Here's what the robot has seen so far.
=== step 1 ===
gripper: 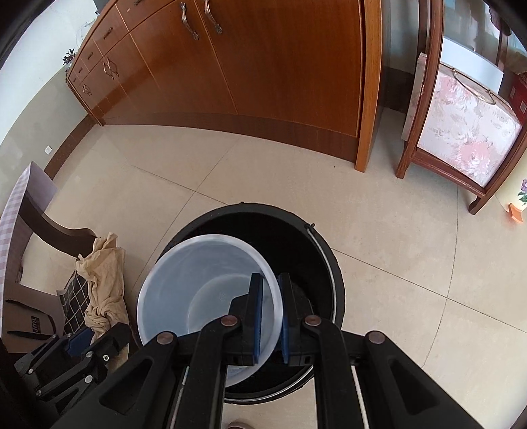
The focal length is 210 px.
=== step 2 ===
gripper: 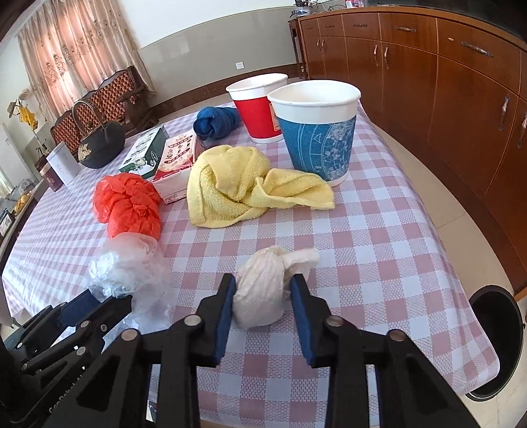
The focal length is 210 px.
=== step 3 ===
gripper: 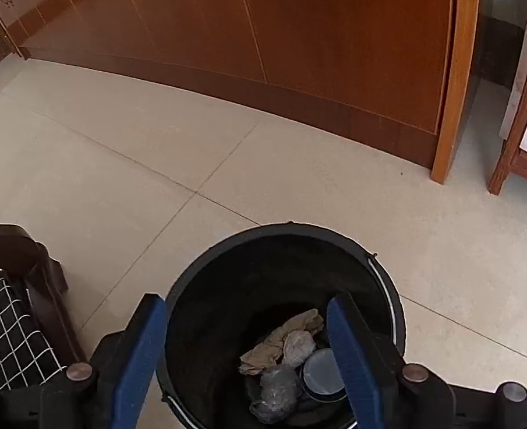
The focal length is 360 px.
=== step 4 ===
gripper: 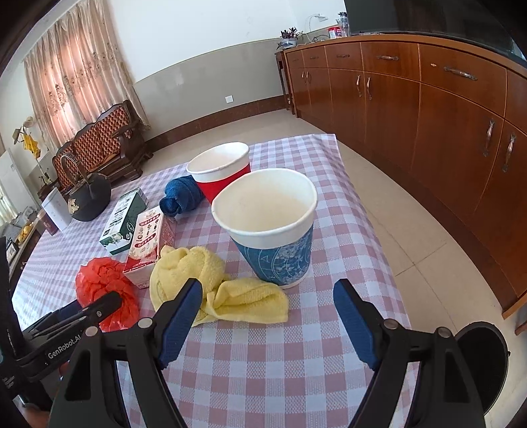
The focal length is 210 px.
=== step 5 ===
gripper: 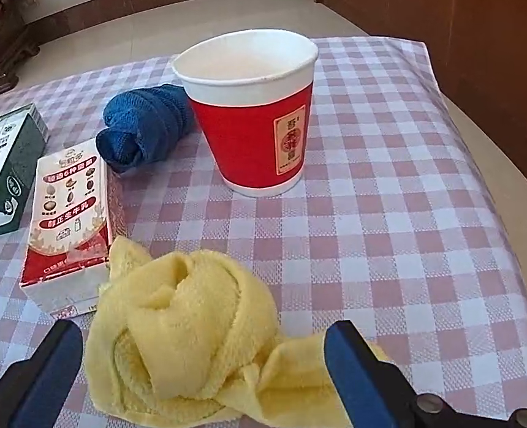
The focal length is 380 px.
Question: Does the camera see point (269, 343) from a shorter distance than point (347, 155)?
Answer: yes

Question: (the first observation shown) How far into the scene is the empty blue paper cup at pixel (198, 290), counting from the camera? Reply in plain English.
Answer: The empty blue paper cup at pixel (198, 290) sits about 13.3 centimetres away.

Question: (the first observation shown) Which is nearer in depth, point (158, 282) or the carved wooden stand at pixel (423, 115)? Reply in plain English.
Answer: Point (158, 282), it seems.

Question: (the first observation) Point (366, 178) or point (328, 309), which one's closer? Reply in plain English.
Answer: It's point (328, 309).

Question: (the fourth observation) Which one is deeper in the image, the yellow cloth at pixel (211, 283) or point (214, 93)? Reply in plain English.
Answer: Point (214, 93) is farther.

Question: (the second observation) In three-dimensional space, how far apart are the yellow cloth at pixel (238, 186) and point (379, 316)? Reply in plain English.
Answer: I'd say 13.3 centimetres.

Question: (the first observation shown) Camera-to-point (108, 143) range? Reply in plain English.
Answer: Somewhere near 116.2 centimetres.

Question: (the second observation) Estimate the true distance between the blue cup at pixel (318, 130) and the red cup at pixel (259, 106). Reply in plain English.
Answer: It comes to 11.2 centimetres.

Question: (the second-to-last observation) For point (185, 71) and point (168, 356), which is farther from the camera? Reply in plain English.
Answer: Point (185, 71) is more distant.

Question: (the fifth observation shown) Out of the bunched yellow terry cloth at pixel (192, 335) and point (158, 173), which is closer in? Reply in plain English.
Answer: Looks like the bunched yellow terry cloth at pixel (192, 335).

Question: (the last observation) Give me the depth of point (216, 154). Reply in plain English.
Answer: I'd say 20.7 centimetres.

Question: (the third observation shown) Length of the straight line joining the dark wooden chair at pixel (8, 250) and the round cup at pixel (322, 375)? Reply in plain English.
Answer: Close to 59.5 centimetres.

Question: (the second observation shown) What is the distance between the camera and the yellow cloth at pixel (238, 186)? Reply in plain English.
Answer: 16.1 centimetres.

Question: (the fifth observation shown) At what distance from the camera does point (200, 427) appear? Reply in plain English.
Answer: Depth: 13.4 centimetres.

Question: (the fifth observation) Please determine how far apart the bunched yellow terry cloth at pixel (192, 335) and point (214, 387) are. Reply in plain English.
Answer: 2.2 centimetres or so.

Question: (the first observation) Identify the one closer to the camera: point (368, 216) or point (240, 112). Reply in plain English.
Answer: Point (368, 216) is closest.

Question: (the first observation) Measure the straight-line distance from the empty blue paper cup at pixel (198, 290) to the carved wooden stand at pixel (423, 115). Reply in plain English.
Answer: About 50.7 centimetres apart.

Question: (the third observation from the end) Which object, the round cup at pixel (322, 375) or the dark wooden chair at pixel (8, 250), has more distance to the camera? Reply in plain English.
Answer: That would be the dark wooden chair.

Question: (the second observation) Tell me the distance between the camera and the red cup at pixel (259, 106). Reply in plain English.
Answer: Somewhere near 22.2 centimetres.

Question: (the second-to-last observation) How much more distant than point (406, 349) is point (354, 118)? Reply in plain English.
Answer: The gap is 101.5 centimetres.

